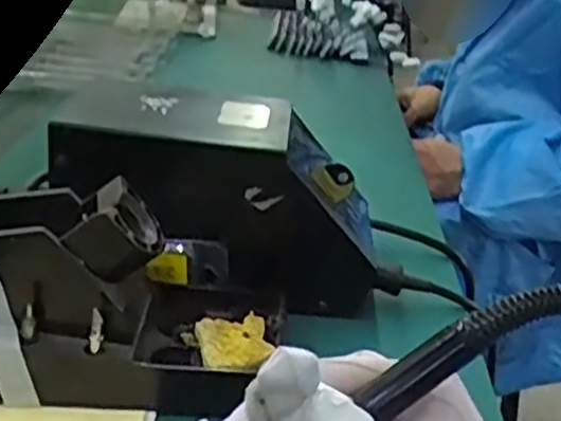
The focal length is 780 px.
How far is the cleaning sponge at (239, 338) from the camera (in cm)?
39.6
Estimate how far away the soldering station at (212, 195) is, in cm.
47.5
